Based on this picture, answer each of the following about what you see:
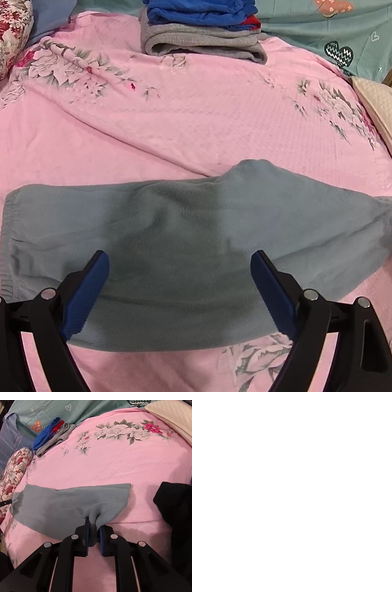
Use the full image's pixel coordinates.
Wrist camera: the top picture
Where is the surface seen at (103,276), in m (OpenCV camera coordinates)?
(-0.049, 0.043, 0.098)

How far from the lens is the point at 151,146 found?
221 millimetres

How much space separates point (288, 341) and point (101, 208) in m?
0.210

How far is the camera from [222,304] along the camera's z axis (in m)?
0.155

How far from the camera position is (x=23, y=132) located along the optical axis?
0.639ft

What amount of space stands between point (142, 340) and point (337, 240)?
0.761ft

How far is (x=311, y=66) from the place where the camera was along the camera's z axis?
42.9 centimetres

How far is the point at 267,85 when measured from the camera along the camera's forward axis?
1.108 ft

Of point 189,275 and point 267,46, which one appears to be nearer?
point 189,275

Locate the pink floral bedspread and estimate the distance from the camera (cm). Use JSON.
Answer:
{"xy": [178, 117], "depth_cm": 25.1}

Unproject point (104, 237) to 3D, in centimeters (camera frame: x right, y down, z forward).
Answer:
(-7.4, 3.4, 15.6)

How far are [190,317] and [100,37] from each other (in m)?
0.476

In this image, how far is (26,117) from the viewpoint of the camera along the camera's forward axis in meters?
0.204

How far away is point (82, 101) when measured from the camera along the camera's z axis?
23.3 cm

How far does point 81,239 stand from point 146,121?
6.26 inches

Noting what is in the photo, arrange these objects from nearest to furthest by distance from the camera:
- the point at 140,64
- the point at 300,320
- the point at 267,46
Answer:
1. the point at 300,320
2. the point at 140,64
3. the point at 267,46

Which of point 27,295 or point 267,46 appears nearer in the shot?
point 27,295

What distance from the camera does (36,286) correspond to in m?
0.116
